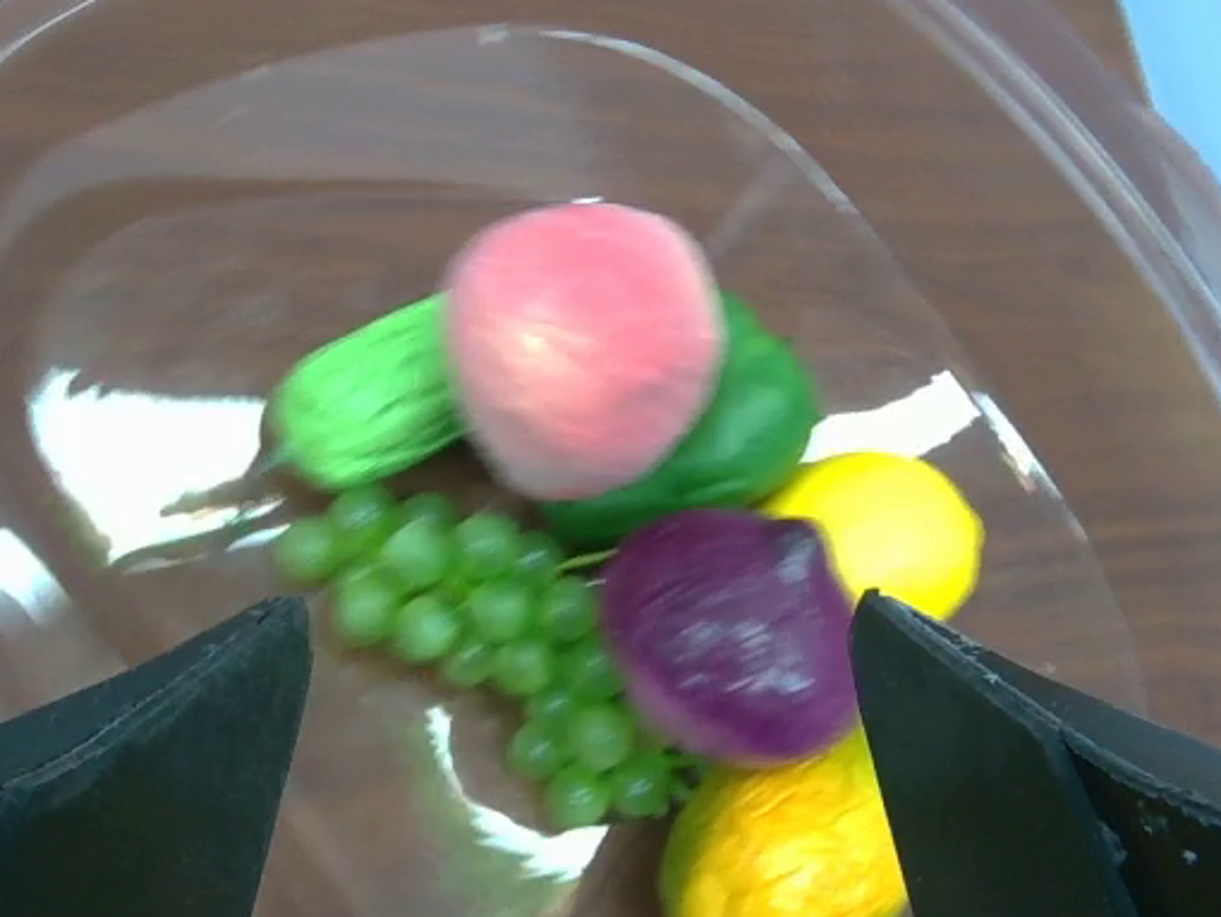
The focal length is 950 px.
Prompt: I need to know which of the pink fruit near x=585, y=333 and the yellow lemon near x=898, y=532 is farther from the camera.
Response: The yellow lemon.

Prompt: How wide does the pink fruit near x=585, y=333 measure?
Response: Approx. 71 mm.

